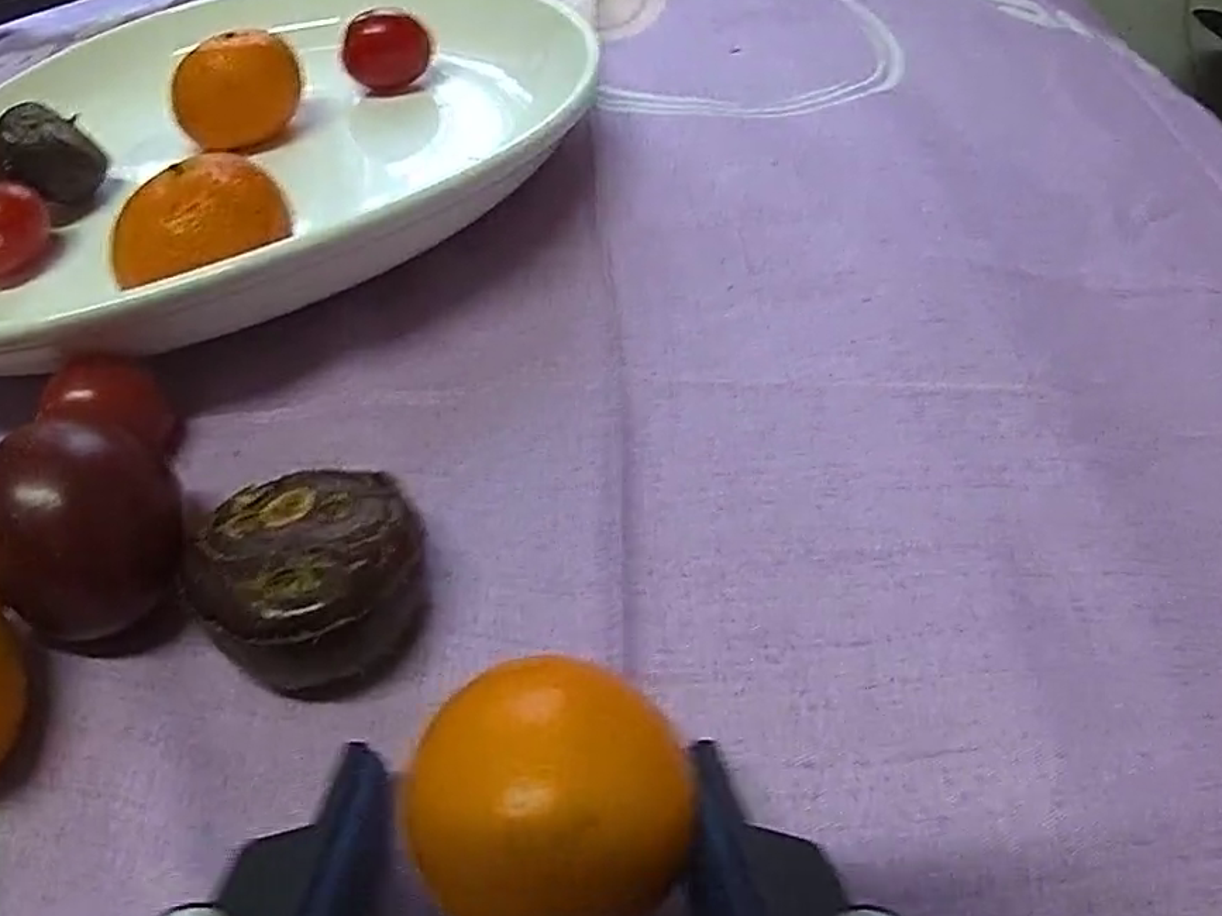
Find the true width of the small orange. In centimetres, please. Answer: Roughly 4 cm
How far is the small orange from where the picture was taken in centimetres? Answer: Roughly 9 cm
